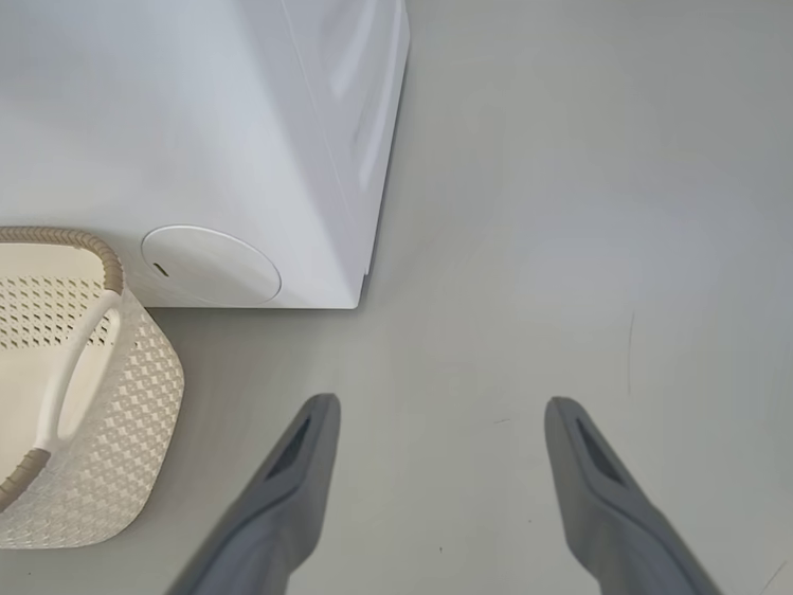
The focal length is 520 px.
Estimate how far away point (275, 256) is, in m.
0.400
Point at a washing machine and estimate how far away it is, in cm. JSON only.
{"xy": [136, 94], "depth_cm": 28.1}
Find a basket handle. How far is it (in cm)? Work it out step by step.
Pixel: (108, 303)
Edges: (44, 450), (104, 290)
Apparent size = √((104 − 44)² + (450 − 290)²) = 171 px
Real size ≈ 10.4 cm
Distance = focal length × real size ÷ apparent size = 520 × 10.4 ÷ 171 = 31.6 cm
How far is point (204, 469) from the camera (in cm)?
41.5
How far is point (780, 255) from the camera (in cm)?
44.7
